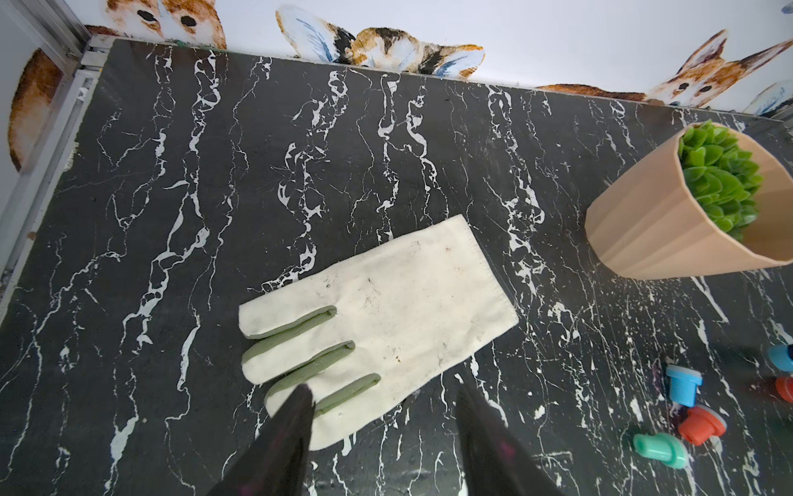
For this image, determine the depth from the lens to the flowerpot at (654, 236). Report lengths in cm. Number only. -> 27.0
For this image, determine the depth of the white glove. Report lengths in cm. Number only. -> 26.5
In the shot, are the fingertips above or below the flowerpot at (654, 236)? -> below
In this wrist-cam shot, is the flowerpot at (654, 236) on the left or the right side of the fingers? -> right
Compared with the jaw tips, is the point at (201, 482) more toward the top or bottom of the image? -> bottom
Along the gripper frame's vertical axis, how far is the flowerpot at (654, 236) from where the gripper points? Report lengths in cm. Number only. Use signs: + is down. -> 2.9
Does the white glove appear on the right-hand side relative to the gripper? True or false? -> false
